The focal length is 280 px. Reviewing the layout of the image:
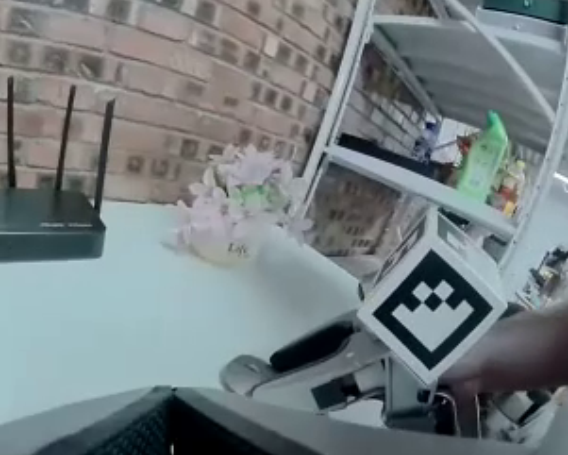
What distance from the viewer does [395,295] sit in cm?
17.4

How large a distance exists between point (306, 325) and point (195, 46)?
0.59 metres

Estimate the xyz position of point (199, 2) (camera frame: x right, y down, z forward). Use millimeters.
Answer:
(-139, -485, 515)

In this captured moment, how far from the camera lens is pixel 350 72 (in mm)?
859

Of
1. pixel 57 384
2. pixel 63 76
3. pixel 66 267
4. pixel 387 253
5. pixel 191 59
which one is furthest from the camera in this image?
pixel 387 253

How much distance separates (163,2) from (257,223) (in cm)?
48.5

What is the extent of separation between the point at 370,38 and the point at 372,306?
102.5 centimetres

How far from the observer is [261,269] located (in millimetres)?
538

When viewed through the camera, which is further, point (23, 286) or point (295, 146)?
point (295, 146)

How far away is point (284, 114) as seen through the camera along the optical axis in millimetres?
819

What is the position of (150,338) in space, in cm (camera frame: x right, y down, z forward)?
(-13.2, 11.7, 25.8)

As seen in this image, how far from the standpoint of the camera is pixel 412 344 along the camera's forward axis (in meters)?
0.17

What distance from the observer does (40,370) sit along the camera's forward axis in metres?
0.16

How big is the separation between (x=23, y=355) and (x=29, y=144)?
17.05 inches

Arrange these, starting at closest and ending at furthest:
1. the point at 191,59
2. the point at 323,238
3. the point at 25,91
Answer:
the point at 25,91
the point at 191,59
the point at 323,238

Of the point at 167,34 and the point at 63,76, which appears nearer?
the point at 63,76

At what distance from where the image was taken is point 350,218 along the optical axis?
4.461 ft

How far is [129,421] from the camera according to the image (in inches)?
2.53

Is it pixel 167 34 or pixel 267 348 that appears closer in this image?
pixel 267 348

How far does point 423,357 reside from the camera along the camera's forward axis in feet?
0.55

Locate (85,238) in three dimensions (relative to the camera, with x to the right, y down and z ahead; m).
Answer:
(-0.254, 0.012, 0.310)

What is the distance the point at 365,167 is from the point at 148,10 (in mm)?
664

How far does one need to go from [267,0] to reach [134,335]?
30.71 inches
